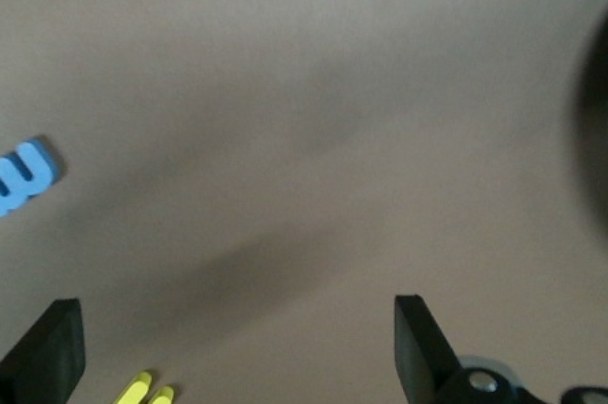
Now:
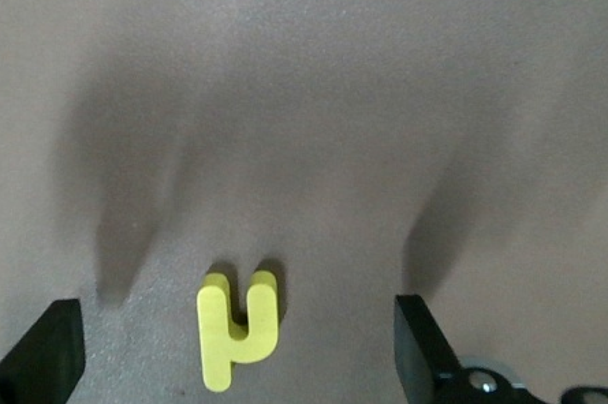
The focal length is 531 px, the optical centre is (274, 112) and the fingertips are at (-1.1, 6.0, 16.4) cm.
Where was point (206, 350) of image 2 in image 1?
out of view
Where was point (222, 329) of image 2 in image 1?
out of view
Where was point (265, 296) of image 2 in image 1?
[162, 402]
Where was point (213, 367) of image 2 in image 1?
out of view
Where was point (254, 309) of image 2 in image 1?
out of view
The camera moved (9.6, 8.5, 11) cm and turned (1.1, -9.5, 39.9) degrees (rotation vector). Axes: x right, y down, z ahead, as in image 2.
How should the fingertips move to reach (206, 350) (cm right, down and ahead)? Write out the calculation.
Same point in image 1: out of view, so can't triangulate
Estimated depth ~ 15.3 cm
Right of the camera = (x - centre x) * depth / focal length = (206 - 274) * 15.3 / 531 = -2.0 cm
Down from the camera = (y - centre y) * depth / focal length = (350 - 112) * 15.3 / 531 = 6.9 cm
From the fingertips = (right, down, depth) - fingertips = (-2.0, 6.9, 15.3) - (-1.1, 6.0, 16.4) = (-0.9, 0.9, -1.1) cm
Would the fingertips close on that exact spot? yes
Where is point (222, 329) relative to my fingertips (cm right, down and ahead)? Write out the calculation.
Same point in image 1: out of view, so can't triangulate
Estimated depth ~ 15.2 cm
Right of the camera = (x - centre x) * depth / focal length = (222 - 274) * 15.2 / 531 = -1.5 cm
Down from the camera = (y - centre y) * depth / focal length = (329 - 112) * 15.2 / 531 = 6.2 cm
From the fingertips = (right, down, depth) - fingertips = (-1.5, 6.2, 15.2) - (-1.1, 6.0, 16.4) = (-0.4, 0.2, -1.2) cm
Would the fingertips close on that exact spot? yes
